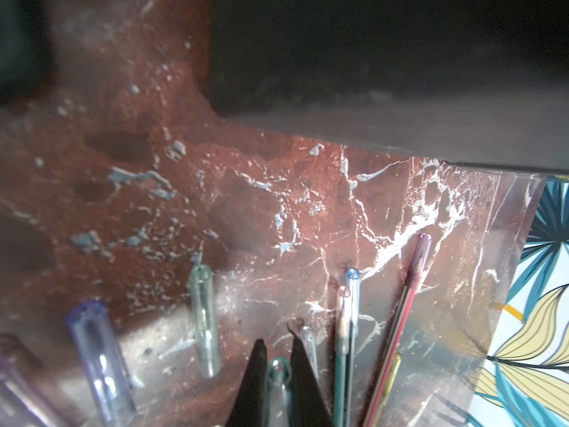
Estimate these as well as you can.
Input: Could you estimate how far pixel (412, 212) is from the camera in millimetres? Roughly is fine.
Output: 200 mm
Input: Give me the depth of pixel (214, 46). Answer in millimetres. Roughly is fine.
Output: 81 mm
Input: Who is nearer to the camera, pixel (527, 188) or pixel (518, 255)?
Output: Pixel (527, 188)
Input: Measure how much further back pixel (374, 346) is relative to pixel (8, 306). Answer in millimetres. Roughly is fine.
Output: 144 mm
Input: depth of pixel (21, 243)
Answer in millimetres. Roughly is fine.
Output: 66 mm
